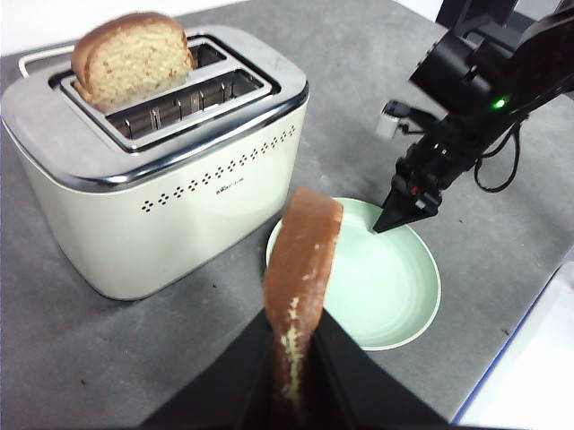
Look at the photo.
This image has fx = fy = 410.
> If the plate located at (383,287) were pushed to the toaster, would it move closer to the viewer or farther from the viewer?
Closer.
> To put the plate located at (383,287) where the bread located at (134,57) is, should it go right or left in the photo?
Left.
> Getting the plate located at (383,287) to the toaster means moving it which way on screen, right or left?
Left.
